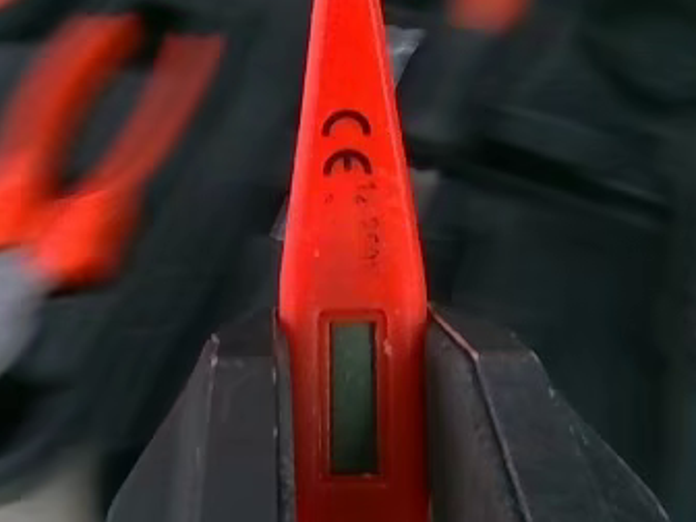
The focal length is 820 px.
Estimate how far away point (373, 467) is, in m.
0.087
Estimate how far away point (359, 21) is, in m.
0.100
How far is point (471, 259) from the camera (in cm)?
21.7
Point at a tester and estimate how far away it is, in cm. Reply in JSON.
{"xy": [326, 206], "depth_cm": 9.3}
